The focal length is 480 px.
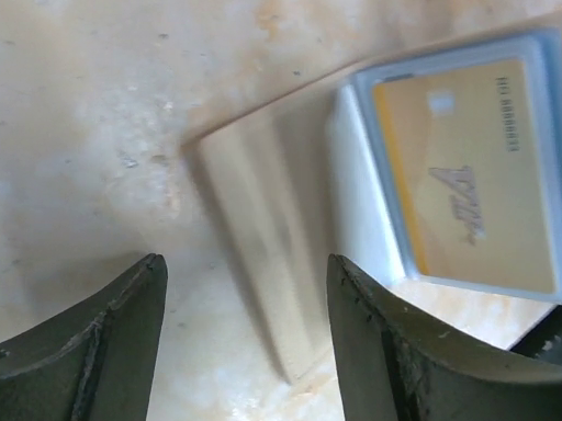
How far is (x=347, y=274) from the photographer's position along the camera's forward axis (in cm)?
12.4

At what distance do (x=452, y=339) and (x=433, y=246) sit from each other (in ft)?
0.38

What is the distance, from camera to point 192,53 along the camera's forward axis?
0.493 feet

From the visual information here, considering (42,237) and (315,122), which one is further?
(315,122)

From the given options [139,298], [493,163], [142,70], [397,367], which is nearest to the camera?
[397,367]

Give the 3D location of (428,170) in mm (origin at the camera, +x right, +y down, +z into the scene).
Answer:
(55, -15, 183)

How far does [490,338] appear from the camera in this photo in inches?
10.81

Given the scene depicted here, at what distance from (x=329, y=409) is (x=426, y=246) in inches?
3.18

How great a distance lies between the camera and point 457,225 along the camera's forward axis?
0.609 ft

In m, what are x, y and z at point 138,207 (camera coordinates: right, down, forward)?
(-0.045, -0.001, 0.145)

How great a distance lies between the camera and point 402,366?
0.08 meters

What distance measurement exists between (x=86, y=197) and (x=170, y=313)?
4.8cm

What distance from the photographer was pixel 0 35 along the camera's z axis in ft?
0.39

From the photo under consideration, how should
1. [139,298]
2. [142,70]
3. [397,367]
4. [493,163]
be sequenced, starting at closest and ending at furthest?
[397,367]
[139,298]
[142,70]
[493,163]

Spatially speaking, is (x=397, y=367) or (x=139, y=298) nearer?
(x=397, y=367)

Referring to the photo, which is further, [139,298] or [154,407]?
[154,407]

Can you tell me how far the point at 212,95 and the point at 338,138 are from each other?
0.06 meters

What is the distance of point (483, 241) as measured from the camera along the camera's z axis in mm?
181

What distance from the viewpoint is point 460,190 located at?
0.18m

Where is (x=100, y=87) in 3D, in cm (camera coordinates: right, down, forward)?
(-5.3, -3.6, 13.4)

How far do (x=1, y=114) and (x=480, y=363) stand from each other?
0.12 meters

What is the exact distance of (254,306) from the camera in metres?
0.18

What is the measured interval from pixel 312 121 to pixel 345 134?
0.63 inches
